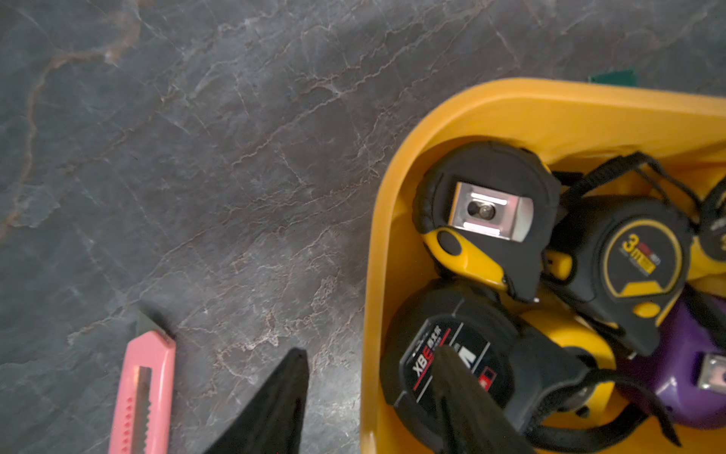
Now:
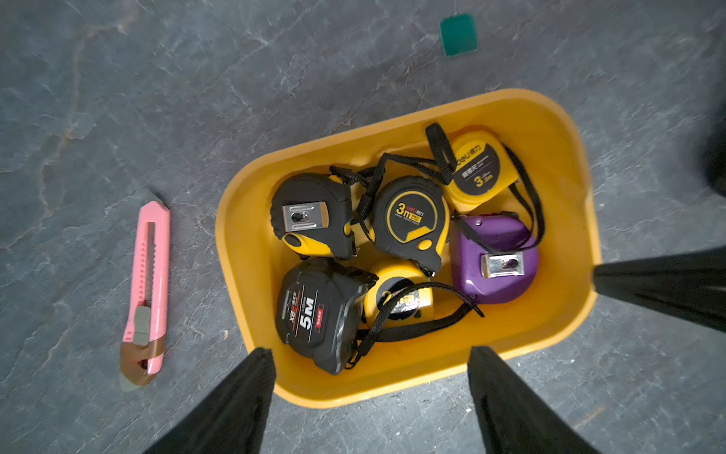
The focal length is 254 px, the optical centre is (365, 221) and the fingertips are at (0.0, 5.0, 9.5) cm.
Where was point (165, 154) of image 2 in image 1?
[171, 255]
